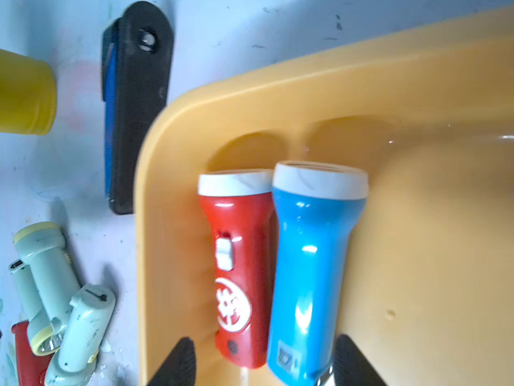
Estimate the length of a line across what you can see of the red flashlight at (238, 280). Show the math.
Real size ≈ 11.5 cm
Edge pixels: (235, 170), (241, 366)
Size in the image = sqrt((241 - 235)^2 + (366 - 170)^2) = 196 px
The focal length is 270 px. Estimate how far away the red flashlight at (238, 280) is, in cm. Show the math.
Depth = focal length * real size / size in the image = 270 * 11.5 / 196 = 15.8 cm
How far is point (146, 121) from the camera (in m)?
0.24
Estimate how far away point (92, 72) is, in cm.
30.7
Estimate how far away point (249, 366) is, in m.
0.17
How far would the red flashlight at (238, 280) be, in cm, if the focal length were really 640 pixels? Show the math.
Depth = focal length * real size / size in the image = 640 * 11.5 / 196 = 37.6 cm
